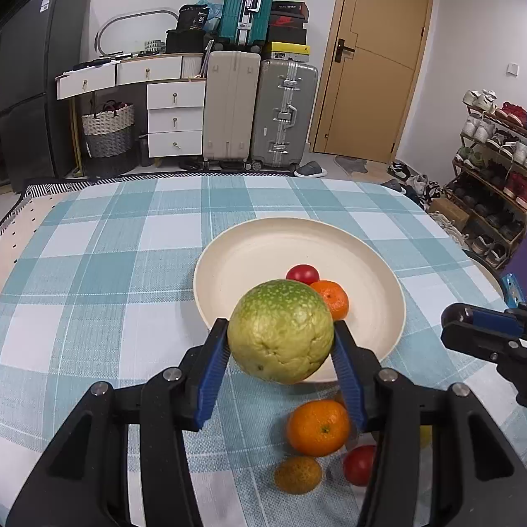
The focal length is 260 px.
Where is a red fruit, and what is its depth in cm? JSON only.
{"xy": [359, 465], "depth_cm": 12.9}
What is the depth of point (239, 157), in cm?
158.7
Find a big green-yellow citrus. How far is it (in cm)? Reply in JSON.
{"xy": [280, 331], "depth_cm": 10.1}
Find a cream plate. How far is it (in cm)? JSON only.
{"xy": [237, 264], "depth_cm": 28.7}
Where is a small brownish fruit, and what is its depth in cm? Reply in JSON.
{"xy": [298, 475], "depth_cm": 12.1}
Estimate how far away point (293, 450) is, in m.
0.157
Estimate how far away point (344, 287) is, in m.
0.288
